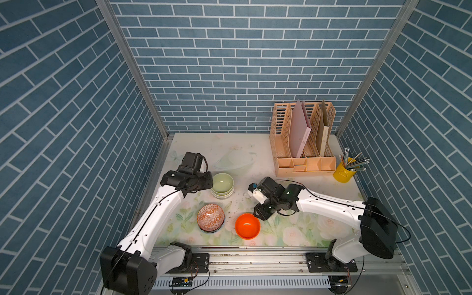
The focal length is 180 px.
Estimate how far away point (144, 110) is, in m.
1.027
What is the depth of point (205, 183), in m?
0.704
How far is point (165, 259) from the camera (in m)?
0.534
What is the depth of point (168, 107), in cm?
110.4
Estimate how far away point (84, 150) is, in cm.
63.1
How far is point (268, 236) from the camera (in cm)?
82.7
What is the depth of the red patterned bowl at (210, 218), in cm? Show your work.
True span ≈ 12.5 cm
Edges: (196, 218), (224, 218)
Span in pixels = 224 − 196 = 28 px
Depth = focal length × true span / span in pixels = 180 × 12.5 / 28 = 80.4 cm
